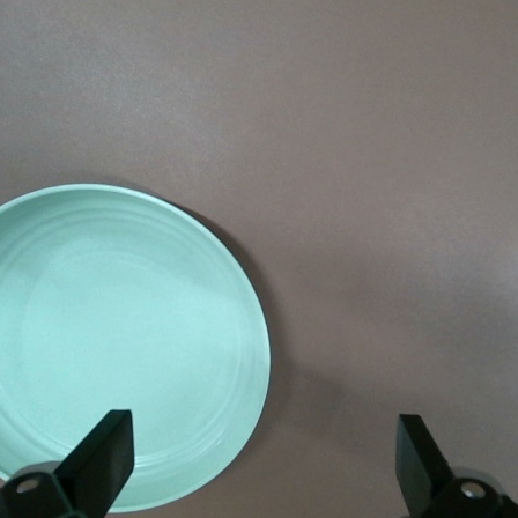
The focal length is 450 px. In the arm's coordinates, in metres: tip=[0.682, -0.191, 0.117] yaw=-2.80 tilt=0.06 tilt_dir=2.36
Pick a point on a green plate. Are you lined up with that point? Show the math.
Green plate: at (94, 342)
Spot straight below the gripper: (271, 349)
Offset right in the picture: about -0.113 m
Offset up in the picture: about -0.001 m
Picture right, in the arm's axes = (cos(yaw), sin(yaw)) = (cos(-2.80), sin(-2.80)) = (-0.942, -0.335)
Picture up, in the arm's axes = (-sin(yaw), cos(yaw)) = (0.335, -0.942)
Move = offset right * picture right + offset up * picture up = -0.113 * (-0.942, -0.335) + (-0.001) * (0.335, -0.942) = (0.106, 0.039) m
Target = tip + move = (0.682, -0.191) + (0.106, 0.039) = (0.788, -0.152) m
Length of the move = sqrt(0.106^2 + 0.039^2) = 0.113 m
Lined up (within 0.02 m)? 0.113 >= 0.02, so no
